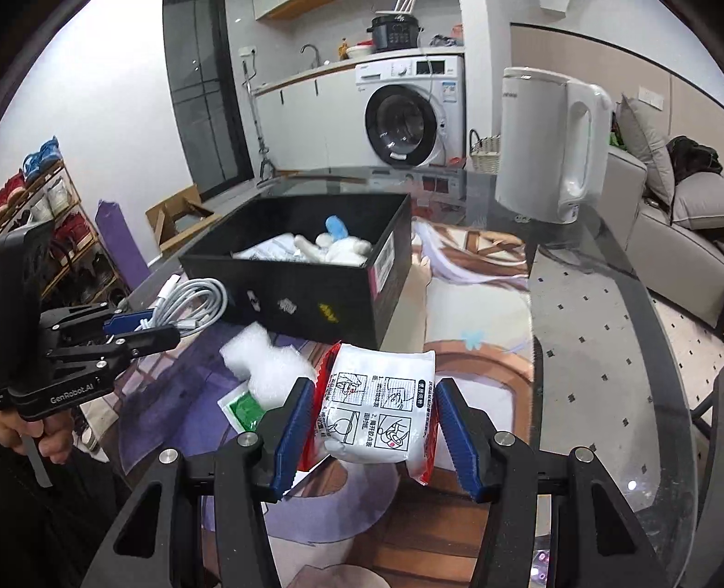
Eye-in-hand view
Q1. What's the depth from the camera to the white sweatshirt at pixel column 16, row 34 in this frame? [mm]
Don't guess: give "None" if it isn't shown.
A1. None

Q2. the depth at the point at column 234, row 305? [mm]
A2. Roughly 222 millimetres

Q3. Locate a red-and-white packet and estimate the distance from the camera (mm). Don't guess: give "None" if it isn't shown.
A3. column 378, row 406, 104 millimetres

